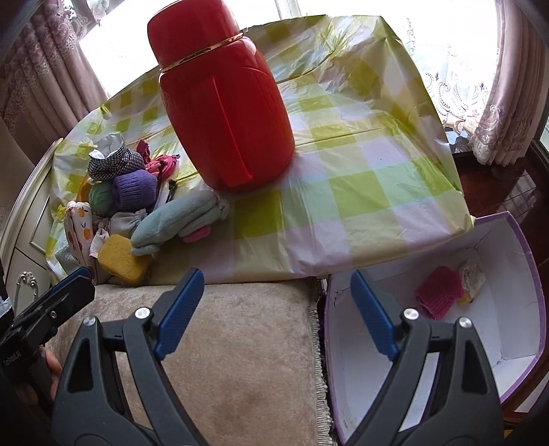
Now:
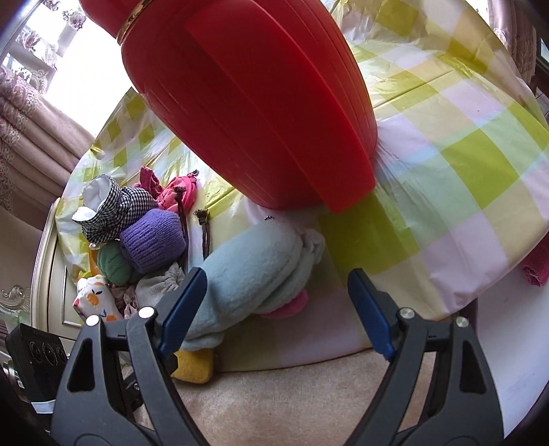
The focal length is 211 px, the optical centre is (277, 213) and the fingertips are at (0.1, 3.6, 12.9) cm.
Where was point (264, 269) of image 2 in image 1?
[190, 205]
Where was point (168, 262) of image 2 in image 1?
[140, 206]
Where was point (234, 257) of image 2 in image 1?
[178, 201]
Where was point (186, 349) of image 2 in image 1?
[133, 253]
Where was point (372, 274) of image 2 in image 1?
[253, 236]
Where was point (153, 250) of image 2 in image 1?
[134, 194]
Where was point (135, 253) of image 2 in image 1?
[122, 191]
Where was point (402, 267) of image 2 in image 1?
[271, 236]
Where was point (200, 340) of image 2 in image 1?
[145, 247]
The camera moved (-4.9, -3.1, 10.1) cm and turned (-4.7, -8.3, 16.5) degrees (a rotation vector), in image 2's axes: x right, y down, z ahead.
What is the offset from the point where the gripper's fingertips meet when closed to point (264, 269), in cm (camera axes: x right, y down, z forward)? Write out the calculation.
Same point in image 1: (190, 205)
Lens distortion: small
Corrected for the turn = (190, 205) rotated by (4.7, 8.3, -16.5) degrees = (222, 208)
Parallax in y = 208 - 269 = -61 px
Pixels from centre = 208 - 213 = -5 px
Depth = (focal length * move down - pixels from centre * move ahead) / parallax = (211 * (-3.1) - (-5) * 10.1) / (-61) = (-654.1 - (-50.5)) / (-61) = -603.6 / (-61) = 9.9 cm
Right of the camera = (x - centre x) * depth / focal length = (264 - 277) * 9.9 / 211 = -0.6 cm
Down from the camera = (y - centre y) * depth / focal length = (269 - 213) * 9.9 / 211 = 2.6 cm
From the fingertips = (right, down, depth) - fingertips = (-0.6, 2.6, 9.9) - (0.1, 3.6, 12.9) = (-0.7, -1.0, -3.0) cm
If I closed now, would that point be between the fingertips? maybe
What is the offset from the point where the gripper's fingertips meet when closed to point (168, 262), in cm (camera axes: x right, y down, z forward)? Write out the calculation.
Same point in image 1: (140, 206)
Lens distortion: significant, but it mostly cancels in the depth
Corrected for the turn = (140, 206) rotated by (4.7, 8.3, -16.5) degrees = (181, 222)
Parallax in y = 222 - 262 = -40 px
Pixels from centre = 222 - 213 = 9 px
Depth = (focal length * move down - pixels from centre * move ahead) / parallax = (211 * (-3.1) - 9 * 10.1) / (-40) = (-654.1 - 90.9) / (-40) = -745 / (-40) = 18.6 cm
Right of the camera ~ -10.9 cm
Down from the camera ~ 4.9 cm
From the fingertips = (right, down, depth) - fingertips = (-10.9, 4.9, 18.6) - (0.1, 3.6, 12.9) = (-11.0, 1.3, 5.7) cm
If I closed now, would that point be between the fingertips? no
